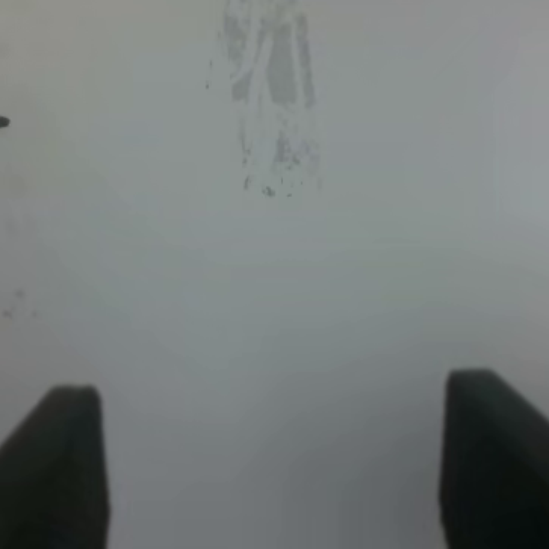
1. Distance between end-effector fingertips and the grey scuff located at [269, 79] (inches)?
14.6 inches
